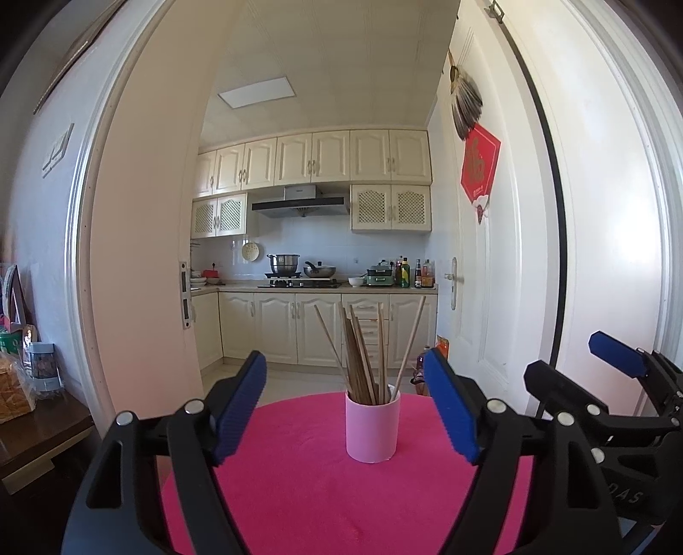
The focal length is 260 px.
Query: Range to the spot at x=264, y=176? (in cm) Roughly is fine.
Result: 243cm or so.
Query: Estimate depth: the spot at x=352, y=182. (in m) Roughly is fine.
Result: Looks like 2.38m.
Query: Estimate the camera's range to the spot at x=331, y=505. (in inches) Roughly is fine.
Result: 10in, roughly.
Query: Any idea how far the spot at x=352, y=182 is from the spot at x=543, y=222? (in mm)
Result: Close to 2151mm.
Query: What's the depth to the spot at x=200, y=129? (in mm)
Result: Depth: 476mm.
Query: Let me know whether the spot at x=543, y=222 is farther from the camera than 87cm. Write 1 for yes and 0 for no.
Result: 0
